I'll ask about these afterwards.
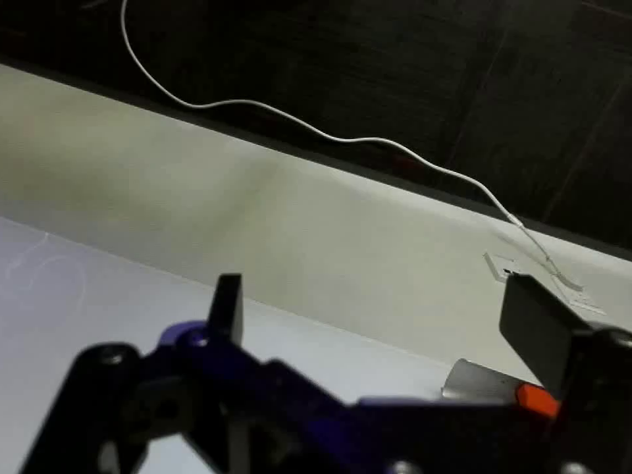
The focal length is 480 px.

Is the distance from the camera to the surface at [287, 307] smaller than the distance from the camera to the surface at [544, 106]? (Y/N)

Y

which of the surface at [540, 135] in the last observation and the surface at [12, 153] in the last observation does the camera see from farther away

surface at [540, 135] in the last observation

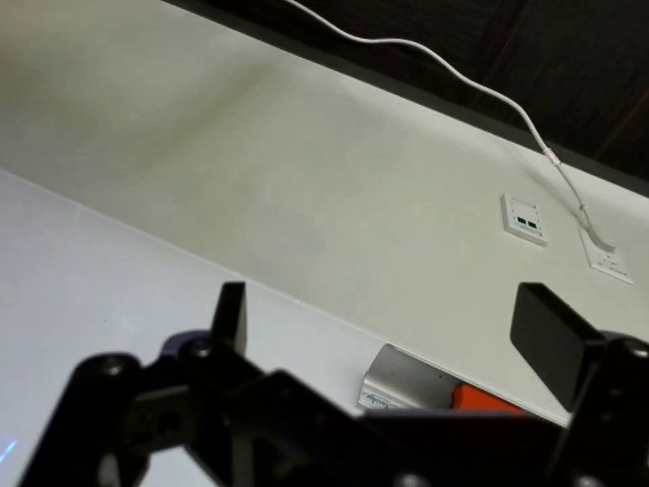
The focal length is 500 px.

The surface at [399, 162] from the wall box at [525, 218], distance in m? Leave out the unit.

0.23

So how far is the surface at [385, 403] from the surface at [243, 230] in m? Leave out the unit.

0.26

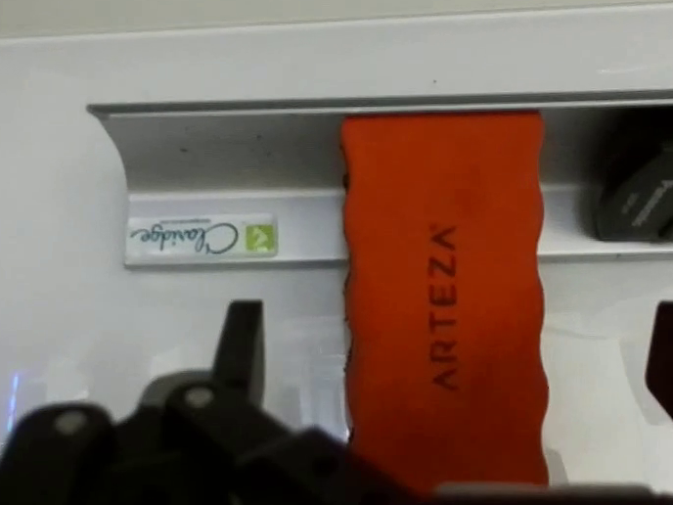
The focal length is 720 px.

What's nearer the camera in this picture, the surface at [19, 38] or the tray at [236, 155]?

tray at [236, 155]

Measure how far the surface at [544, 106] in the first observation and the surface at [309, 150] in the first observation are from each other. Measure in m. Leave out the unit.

0.61

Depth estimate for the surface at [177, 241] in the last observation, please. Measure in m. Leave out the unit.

0.24

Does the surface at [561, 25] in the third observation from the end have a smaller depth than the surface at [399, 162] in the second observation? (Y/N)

N

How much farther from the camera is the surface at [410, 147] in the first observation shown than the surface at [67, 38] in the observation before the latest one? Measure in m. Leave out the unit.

0.52

